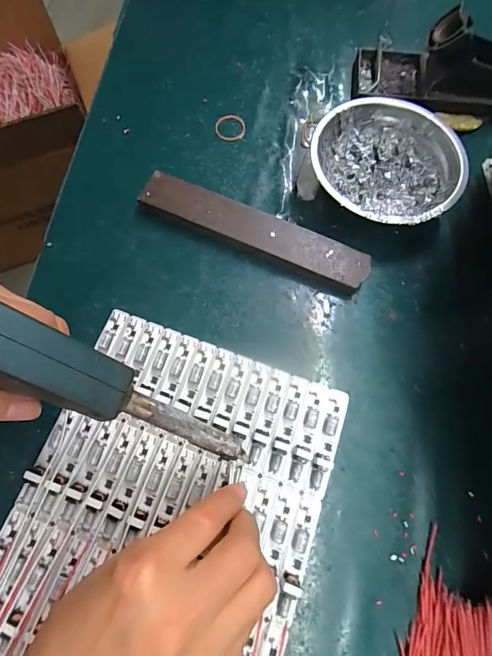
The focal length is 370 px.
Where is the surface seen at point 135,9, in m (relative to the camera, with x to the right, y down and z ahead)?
(-0.147, -0.425, 0.461)

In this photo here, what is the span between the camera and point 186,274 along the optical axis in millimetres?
313

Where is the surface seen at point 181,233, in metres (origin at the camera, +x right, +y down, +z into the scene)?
(-0.058, -0.085, 0.323)

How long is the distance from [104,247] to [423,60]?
0.369 m

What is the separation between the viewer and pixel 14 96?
83.5 centimetres

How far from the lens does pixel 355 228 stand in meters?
0.331

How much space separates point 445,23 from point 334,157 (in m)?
0.151

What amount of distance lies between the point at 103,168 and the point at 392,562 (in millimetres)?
389

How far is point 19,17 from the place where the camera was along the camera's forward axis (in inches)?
38.63

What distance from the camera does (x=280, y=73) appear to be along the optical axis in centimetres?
38.1

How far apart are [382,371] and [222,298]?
0.138 m

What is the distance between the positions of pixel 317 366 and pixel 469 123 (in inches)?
11.40

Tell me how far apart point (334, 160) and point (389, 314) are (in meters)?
0.151

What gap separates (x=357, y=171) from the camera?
13.29 inches

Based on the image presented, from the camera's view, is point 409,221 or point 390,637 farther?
point 409,221

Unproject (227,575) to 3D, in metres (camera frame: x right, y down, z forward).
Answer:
(-0.009, 0.117, 0.185)

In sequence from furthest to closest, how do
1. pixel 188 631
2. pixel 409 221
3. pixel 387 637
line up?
pixel 409 221, pixel 387 637, pixel 188 631

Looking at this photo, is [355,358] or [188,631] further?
[355,358]

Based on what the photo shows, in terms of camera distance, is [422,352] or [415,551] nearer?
[415,551]

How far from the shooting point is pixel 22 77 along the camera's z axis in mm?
843

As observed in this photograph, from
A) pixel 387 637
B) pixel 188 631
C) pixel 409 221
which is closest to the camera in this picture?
pixel 188 631

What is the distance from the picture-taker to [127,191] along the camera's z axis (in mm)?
331

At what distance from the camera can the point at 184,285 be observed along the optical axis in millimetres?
309
